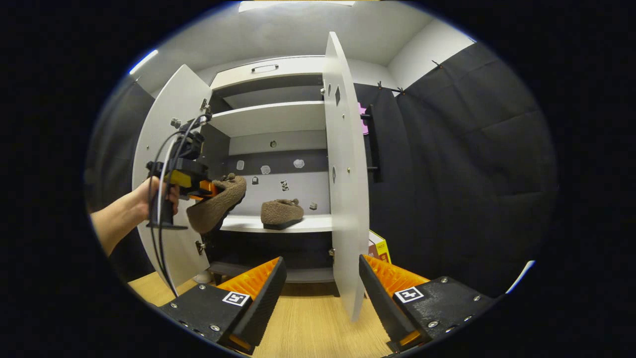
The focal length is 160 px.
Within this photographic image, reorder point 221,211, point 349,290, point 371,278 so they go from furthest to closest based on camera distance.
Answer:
1. point 221,211
2. point 349,290
3. point 371,278

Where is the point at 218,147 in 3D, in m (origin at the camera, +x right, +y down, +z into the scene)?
(-0.467, -0.185, 0.618)

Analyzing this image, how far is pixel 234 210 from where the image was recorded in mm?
724

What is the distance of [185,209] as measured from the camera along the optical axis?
0.374 m

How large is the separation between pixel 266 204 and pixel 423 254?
0.969 metres

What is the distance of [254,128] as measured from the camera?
0.657 m

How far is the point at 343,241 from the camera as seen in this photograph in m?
0.297

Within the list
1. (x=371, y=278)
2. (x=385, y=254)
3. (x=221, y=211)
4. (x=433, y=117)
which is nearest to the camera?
(x=371, y=278)

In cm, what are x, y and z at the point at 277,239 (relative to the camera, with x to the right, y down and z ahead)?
(-21.2, 32.5, 73.6)

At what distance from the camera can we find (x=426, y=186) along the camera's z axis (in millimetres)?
808

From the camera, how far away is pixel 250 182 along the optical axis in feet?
2.427

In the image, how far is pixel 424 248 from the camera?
0.753 m

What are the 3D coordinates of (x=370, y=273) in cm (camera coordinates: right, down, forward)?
(4.2, 8.4, 10.5)

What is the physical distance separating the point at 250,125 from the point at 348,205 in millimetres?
599

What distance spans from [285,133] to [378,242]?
0.696 meters

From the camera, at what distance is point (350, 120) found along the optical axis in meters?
0.207

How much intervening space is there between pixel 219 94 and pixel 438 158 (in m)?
1.186

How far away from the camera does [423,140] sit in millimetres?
815

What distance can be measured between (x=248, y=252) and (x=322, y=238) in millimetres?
371

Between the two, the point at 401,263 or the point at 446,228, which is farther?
the point at 401,263

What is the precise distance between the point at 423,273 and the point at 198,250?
1.192 m

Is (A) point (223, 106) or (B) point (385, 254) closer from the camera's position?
(B) point (385, 254)

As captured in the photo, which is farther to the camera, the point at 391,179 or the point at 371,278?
the point at 391,179
